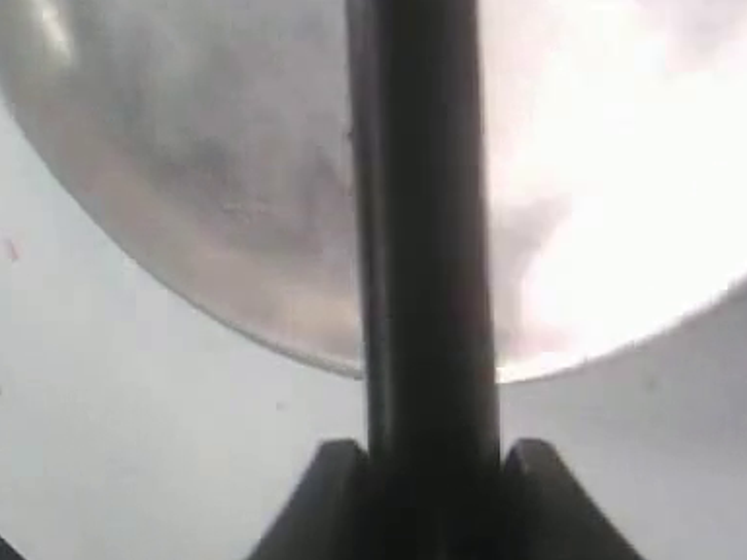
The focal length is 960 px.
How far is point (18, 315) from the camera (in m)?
0.344
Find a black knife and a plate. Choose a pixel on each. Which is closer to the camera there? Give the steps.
Black knife: pixel (421, 236), depth ≈ 10.9 cm
Plate: pixel (185, 119), depth ≈ 23.0 cm
Compare the depths: 10.9 < 23.0
Closer: black knife
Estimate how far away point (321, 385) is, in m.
0.236
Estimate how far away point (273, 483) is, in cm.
26.1
